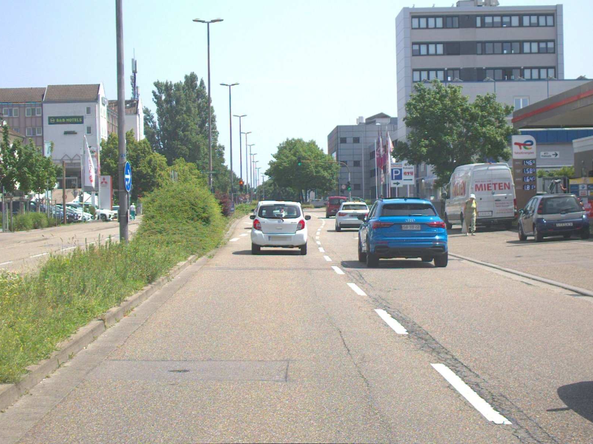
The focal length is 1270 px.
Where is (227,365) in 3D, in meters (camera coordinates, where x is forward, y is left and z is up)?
(12.01, 0.65, -1.35)

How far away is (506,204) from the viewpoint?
51008 mm

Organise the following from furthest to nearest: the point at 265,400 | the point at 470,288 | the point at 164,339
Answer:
the point at 470,288 → the point at 164,339 → the point at 265,400

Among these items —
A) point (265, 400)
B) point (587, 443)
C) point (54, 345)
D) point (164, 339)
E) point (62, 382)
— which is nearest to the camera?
point (587, 443)

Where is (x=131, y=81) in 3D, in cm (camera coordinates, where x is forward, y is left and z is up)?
(2485, 324, 275)

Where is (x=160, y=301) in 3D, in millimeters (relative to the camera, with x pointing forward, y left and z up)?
(19473, 2086, -1215)

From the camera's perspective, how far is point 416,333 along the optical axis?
15.0m

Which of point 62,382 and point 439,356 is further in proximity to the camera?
point 439,356

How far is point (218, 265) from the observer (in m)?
30.3

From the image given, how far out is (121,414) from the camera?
9029 mm

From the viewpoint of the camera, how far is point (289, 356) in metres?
12.8

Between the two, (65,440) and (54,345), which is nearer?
(65,440)

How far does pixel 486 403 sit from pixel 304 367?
241cm

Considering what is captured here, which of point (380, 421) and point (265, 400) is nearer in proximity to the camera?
point (380, 421)

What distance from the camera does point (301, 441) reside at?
8179mm

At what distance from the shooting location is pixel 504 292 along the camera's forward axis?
21.7 m

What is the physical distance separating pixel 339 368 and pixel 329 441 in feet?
11.7

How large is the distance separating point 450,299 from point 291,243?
15.7m

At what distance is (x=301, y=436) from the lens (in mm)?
8413

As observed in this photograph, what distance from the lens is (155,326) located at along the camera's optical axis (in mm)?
15607

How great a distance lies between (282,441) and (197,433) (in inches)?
24.8

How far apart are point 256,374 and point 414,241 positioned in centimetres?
1678

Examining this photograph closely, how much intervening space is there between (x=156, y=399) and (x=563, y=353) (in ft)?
16.4
